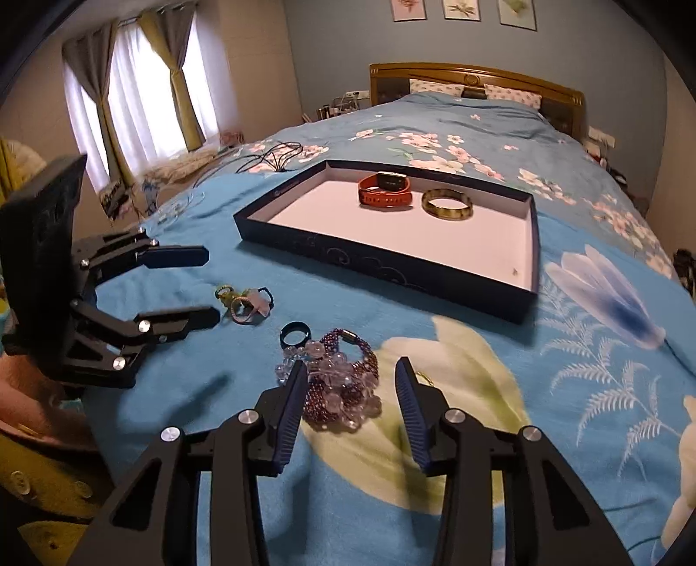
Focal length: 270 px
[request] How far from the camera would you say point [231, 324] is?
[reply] About 19.9 cm.
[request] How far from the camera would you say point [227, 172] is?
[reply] About 83.5 cm.
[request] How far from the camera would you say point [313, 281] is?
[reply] About 22.1 cm.
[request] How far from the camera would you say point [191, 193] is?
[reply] About 46.0 cm.
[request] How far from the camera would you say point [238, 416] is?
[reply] About 7.6 cm.
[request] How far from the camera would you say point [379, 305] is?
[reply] About 19.5 cm.
